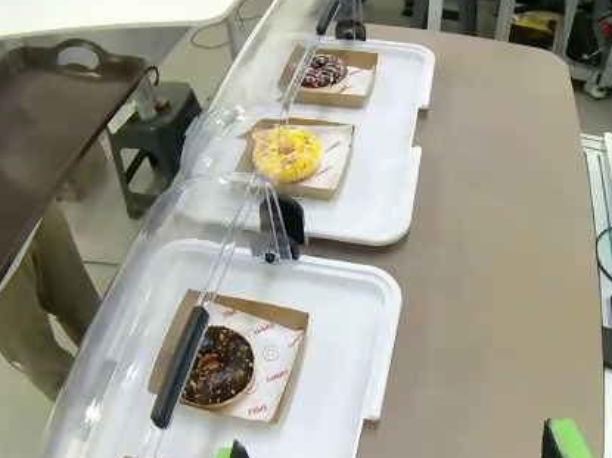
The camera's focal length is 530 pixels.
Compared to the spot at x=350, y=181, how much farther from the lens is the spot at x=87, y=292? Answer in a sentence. The depth of the spot at x=87, y=292 minus the depth of the spot at x=350, y=181 comes out to 474 millimeters.
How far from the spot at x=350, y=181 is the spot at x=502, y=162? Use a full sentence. The distance separating the spot at x=502, y=162 and the spot at x=350, y=181 is roughly 228 millimeters.
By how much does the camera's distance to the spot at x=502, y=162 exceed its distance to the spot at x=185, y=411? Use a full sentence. Taking the spot at x=185, y=411 as the reference, the spot at x=502, y=162 is farther away by 213 millimeters.
